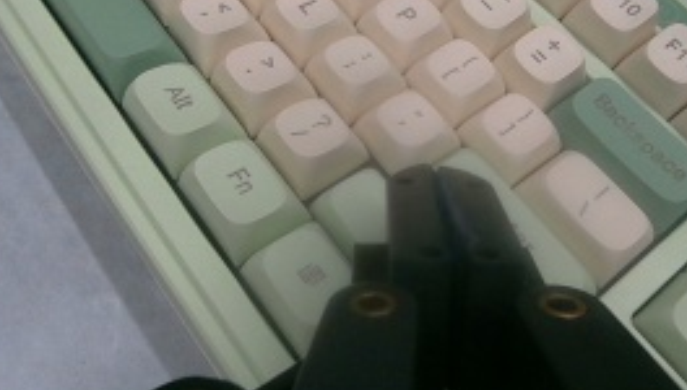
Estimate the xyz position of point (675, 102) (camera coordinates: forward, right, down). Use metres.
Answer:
(0.128, 0.079, -0.022)

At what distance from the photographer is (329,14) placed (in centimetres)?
13.3

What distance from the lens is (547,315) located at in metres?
0.067

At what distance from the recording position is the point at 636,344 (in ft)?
0.202

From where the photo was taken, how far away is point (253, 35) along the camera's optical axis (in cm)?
12.9

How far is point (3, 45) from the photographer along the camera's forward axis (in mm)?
146

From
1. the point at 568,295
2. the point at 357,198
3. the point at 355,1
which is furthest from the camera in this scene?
the point at 355,1

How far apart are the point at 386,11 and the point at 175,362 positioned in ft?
0.302

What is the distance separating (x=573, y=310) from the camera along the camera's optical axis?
6.9cm

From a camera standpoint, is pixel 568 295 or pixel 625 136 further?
pixel 625 136

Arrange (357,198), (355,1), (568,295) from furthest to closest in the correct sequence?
(355,1)
(357,198)
(568,295)

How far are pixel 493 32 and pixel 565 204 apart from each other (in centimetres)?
4.6

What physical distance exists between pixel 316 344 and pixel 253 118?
66 millimetres

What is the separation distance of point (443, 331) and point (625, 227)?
5.7cm

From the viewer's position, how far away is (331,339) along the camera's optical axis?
0.215ft

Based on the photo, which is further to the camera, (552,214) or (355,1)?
(355,1)

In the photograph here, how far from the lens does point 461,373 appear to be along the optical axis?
0.251 ft

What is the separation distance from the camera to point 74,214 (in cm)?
13.5

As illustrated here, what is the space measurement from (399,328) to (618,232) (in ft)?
0.218

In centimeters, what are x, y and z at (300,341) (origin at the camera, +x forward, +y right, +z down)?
(10.1, -0.7, 2.6)

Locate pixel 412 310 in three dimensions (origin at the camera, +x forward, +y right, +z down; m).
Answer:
(0.070, 0.009, 0.014)

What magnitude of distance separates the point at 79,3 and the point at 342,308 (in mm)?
100

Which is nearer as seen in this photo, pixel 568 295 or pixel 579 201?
pixel 568 295
